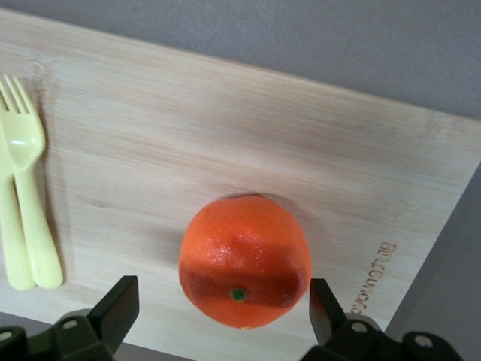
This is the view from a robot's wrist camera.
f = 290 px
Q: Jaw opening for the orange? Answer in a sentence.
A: It measures about 7.3 cm.
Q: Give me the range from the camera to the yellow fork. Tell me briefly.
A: Approximately 20.1 cm.
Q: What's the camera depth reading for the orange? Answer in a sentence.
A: That's 14.4 cm.
